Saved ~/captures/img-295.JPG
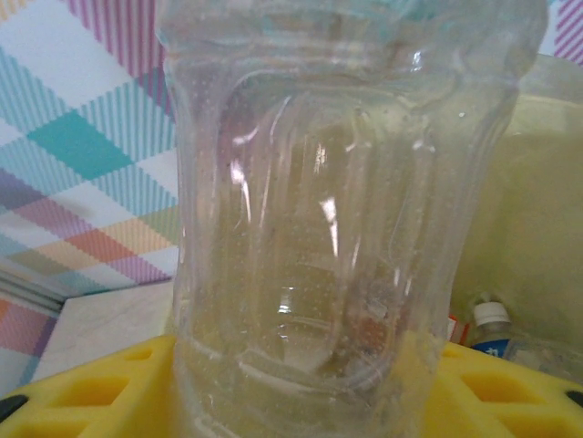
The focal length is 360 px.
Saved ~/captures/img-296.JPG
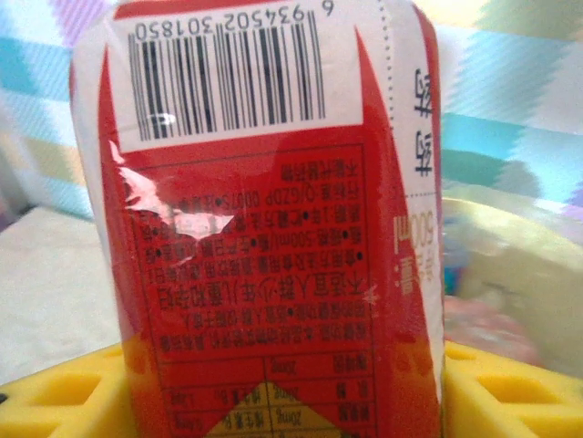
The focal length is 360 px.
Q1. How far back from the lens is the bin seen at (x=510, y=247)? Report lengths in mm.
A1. About 353 mm.

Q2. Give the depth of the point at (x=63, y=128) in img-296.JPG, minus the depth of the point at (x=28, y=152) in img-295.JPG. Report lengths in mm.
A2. 179 mm.

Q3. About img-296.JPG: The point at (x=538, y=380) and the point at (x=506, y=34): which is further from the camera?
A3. The point at (x=506, y=34).

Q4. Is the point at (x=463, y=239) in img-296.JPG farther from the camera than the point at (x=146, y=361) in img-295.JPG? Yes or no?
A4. Yes.

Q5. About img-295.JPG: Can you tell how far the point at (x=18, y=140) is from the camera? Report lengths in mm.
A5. About 418 mm.

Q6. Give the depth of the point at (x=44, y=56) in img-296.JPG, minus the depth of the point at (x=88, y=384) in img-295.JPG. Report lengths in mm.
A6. 462 mm.

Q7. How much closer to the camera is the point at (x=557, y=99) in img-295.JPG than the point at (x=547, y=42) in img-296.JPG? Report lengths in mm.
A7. 177 mm.

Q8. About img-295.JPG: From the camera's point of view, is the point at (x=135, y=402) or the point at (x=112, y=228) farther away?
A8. The point at (x=112, y=228).

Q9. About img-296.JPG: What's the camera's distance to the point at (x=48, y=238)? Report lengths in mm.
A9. About 692 mm.

